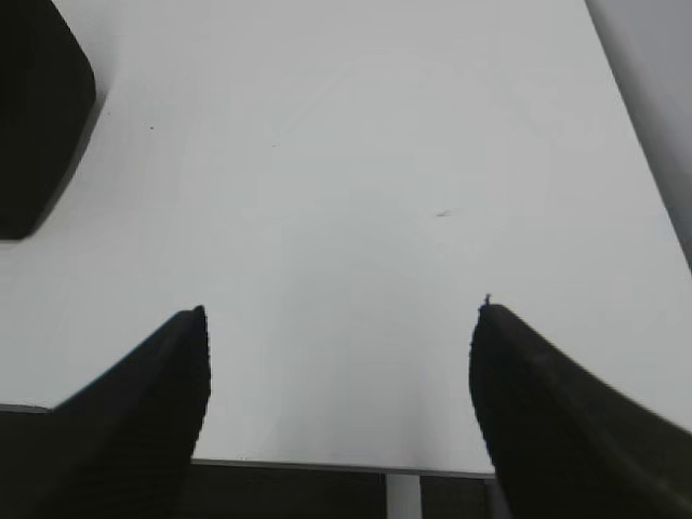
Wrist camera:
From the camera's point of view, which is nearer: the spot at pixel x=456, y=96 or the spot at pixel x=54, y=356?
the spot at pixel x=54, y=356
What's the distance from my viewpoint to the spot at pixel x=204, y=226?
approximately 0.369 meters
whats closer to the camera the spot at pixel x=22, y=266 or the spot at pixel x=586, y=396
the spot at pixel x=586, y=396
Compare the depth of the spot at pixel x=110, y=423 and the spot at pixel x=266, y=458; which is closer to the camera?
the spot at pixel x=110, y=423
How much distance lies between the spot at pixel x=456, y=96 and the spot at pixel x=586, y=396, point to point?
approximately 0.395 meters
Taking depth into account, what's the distance between the spot at pixel x=266, y=458 and the spot at pixel x=54, y=356?
approximately 0.142 meters
